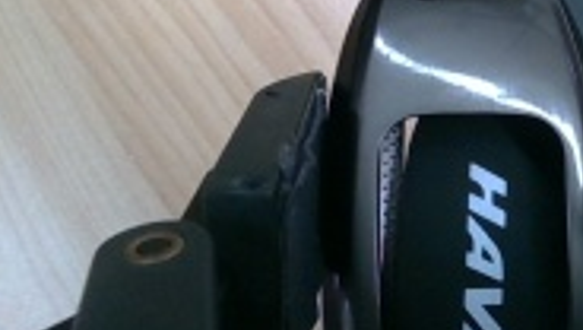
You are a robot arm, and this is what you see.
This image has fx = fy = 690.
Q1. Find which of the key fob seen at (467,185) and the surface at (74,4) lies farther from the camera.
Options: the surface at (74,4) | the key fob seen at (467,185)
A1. the surface at (74,4)

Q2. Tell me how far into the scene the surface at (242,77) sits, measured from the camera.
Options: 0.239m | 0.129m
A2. 0.239m

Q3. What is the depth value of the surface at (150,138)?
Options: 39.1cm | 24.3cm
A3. 24.3cm

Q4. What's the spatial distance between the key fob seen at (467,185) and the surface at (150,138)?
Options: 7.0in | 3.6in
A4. 7.0in

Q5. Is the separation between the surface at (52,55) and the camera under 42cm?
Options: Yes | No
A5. Yes

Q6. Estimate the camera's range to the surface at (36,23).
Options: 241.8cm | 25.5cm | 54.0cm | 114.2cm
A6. 25.5cm

